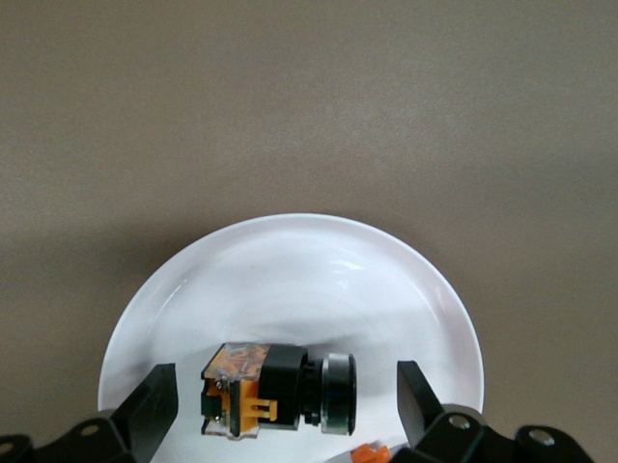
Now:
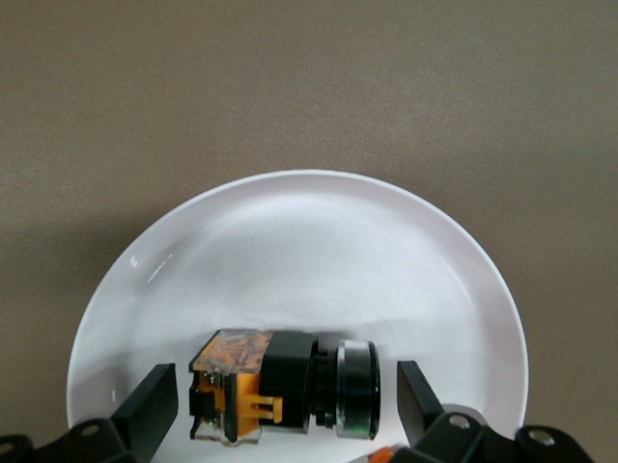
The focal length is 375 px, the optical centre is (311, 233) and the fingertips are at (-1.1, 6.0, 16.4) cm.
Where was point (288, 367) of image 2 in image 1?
[282, 375]
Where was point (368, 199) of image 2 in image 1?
[350, 235]
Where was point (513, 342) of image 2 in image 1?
[471, 354]
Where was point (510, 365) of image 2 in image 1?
[469, 373]
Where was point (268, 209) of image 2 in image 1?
[267, 242]
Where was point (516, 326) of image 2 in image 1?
[473, 341]
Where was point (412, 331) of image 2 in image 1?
[387, 343]
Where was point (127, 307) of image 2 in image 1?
[149, 324]
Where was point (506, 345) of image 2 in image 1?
[466, 356]
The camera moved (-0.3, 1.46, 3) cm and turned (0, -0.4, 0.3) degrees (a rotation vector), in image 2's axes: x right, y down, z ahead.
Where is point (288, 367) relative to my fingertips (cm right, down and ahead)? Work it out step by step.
In image 1: (282, 375)
Lens distortion: small
Without the rotation = (282, 375) rotated by (0, 0.4, -0.3) degrees = (285, 375)
Parallax in y = 375 - 367 = 8 px, too small to triangulate
Depth ≈ 13.2 cm
Right of the camera = (x - centre x) * depth / focal length = (288 - 311) * 13.2 / 375 = -0.8 cm
Down from the camera = (y - centre y) * depth / focal length = (367 - 233) * 13.2 / 375 = 4.7 cm
Offset = (right, down, depth) - fingertips = (-0.8, 4.7, 13.2) - (-1.1, 6.0, 16.4) = (0.3, -1.3, -3.2) cm
Would closing now pinch that exact spot? maybe
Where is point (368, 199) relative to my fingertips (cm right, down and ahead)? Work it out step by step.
In image 1: (350, 235)
Lens distortion: small
Without the rotation = (350, 235) rotated by (0, 0.4, -0.3) degrees = (353, 235)
Parallax in y = 235 - 199 = 36 px
Pixels from centre = 235 - 233 = 2 px
Depth = (focal length * move down - pixels from centre * move ahead) / parallax = (375 * 1.46 - 2 * 3) / 36 = (547.5 - 6) / 36 = 541.5 / 36 = 15.0 cm
Right of the camera = (x - centre x) * depth / focal length = (368 - 311) * 15.0 / 375 = 2.3 cm
Down from the camera = (y - centre y) * depth / focal length = (199 - 233) * 15.0 / 375 = -1.4 cm
Offset = (right, down, depth) - fingertips = (2.3, -1.4, 15.0) - (-1.1, 6.0, 16.4) = (3.4, -7.4, -1.4) cm
Would closing now pinch that exact spot? no
